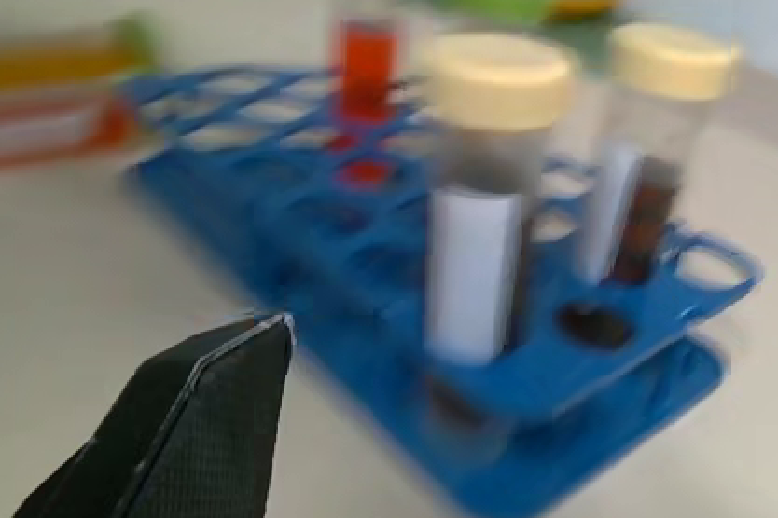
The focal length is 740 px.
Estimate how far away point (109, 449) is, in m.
0.064
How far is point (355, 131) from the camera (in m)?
0.297
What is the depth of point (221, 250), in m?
0.265
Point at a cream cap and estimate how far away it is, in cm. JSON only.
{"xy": [672, 62], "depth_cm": 19.0}
